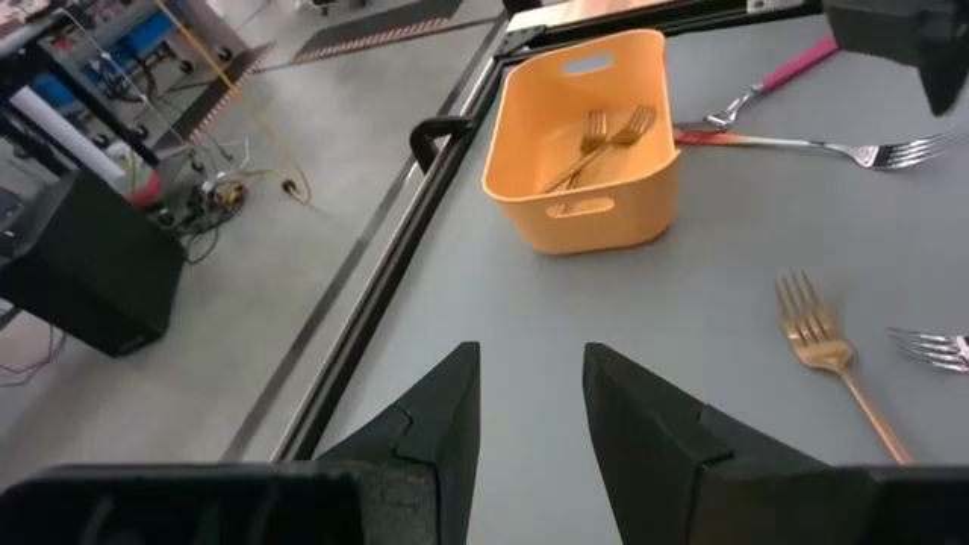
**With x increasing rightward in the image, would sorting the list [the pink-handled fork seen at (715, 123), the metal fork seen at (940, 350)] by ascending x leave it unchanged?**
yes

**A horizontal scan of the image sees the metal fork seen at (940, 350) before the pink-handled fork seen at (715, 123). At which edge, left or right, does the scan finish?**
left

